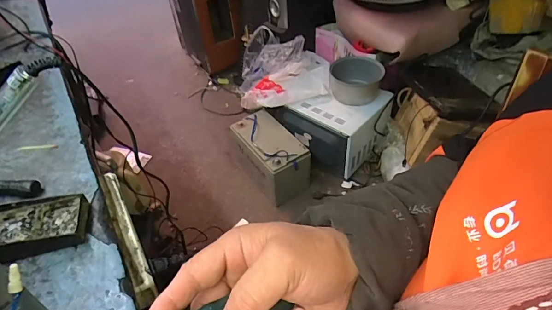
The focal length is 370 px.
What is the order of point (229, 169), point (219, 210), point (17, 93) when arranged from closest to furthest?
point (17, 93) → point (219, 210) → point (229, 169)

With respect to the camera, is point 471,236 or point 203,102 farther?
point 203,102

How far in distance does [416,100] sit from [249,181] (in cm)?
78.4

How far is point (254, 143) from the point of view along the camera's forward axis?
1443 millimetres

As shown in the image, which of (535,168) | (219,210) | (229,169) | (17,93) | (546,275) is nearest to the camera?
(546,275)

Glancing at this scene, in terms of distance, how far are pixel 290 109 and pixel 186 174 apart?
1.844 feet

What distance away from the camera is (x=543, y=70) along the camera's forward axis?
1.889 ft

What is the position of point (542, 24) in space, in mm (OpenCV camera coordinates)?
(1081, -533, 1486)

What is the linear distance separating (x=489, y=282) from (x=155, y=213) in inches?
56.47

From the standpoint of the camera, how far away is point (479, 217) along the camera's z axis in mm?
249

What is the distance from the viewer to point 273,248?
24.9 cm

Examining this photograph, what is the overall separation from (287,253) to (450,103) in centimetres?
121.2

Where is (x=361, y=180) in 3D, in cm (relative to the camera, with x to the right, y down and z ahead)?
(37.0, 10.8, 157.6)

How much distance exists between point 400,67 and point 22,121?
4.603 ft

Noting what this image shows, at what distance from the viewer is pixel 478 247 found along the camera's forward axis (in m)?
0.245

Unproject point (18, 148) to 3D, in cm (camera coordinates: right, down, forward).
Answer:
(-41.4, -1.0, 58.8)

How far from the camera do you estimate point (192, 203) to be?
151.2cm

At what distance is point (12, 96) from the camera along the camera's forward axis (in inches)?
13.60

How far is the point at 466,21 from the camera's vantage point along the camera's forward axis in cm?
170.2

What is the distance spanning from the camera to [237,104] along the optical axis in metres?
1.994

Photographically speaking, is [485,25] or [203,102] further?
[203,102]

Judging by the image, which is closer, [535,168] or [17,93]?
[535,168]

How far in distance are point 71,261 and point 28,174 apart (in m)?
0.190
